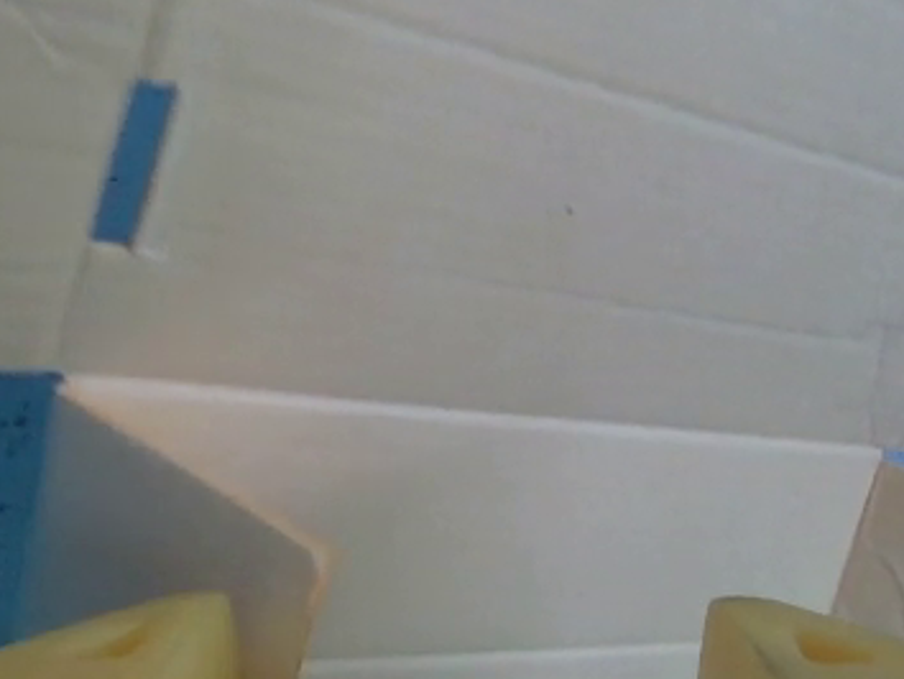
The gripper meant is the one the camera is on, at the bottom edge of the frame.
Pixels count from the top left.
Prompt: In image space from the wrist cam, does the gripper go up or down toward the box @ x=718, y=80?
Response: up

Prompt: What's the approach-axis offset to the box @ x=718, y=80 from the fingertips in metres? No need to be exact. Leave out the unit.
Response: 0.05

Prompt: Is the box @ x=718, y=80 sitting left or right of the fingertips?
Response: right

